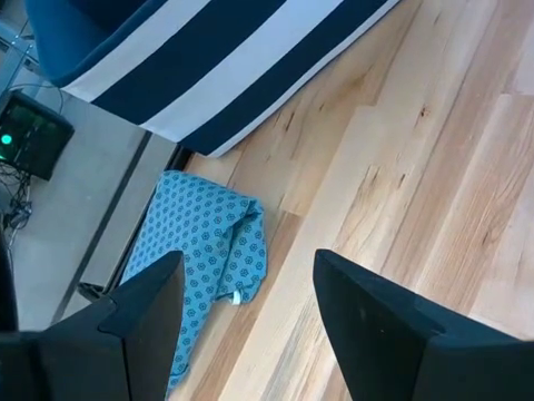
- The distance from the gripper fingertips to the teal patterned cloth at (206, 256) is what?
Options: 31cm | 22cm
- 31cm
